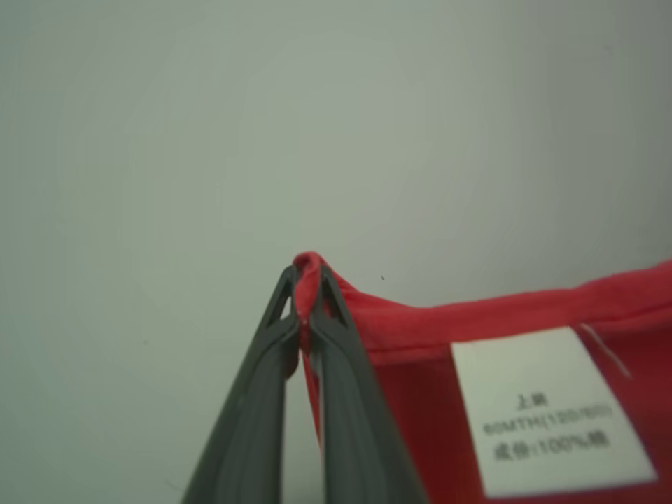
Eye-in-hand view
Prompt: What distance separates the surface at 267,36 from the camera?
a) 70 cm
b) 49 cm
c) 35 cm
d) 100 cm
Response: b)

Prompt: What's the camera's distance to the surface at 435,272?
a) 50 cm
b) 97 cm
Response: a)

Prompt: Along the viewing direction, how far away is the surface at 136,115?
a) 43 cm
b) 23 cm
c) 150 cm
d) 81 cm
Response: a)

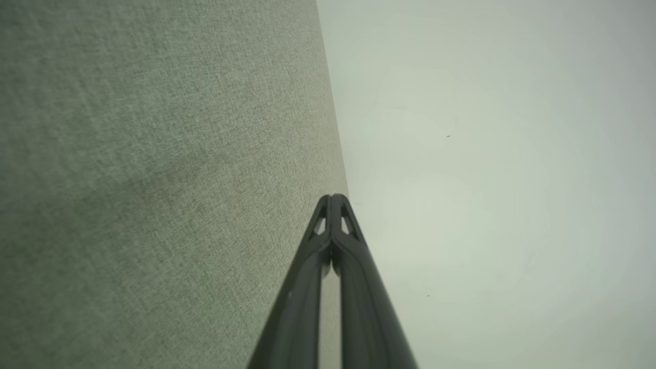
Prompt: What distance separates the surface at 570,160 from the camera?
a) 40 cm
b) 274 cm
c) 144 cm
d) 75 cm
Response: a)

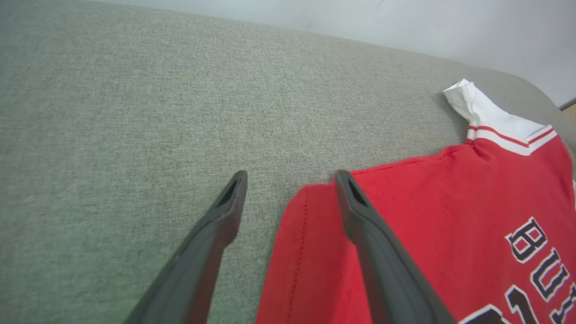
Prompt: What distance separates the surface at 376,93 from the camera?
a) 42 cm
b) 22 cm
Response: b)

